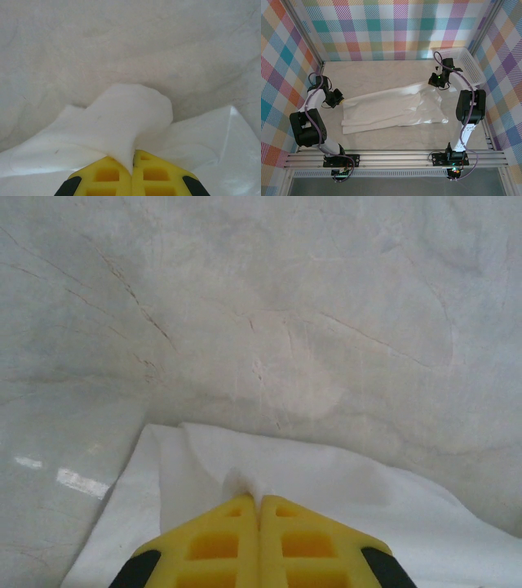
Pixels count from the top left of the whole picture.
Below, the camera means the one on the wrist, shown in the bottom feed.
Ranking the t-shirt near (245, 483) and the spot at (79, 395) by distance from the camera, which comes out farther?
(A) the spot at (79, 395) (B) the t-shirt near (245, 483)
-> A
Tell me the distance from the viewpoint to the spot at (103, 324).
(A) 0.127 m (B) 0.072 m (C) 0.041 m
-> A
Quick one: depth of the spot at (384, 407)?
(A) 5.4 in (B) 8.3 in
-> B
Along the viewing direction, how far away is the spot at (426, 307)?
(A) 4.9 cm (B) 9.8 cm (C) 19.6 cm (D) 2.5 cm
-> C
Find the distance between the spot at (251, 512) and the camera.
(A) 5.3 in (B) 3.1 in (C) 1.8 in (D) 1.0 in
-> B
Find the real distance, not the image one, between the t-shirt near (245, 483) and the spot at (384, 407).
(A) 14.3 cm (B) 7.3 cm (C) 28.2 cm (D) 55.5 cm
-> A
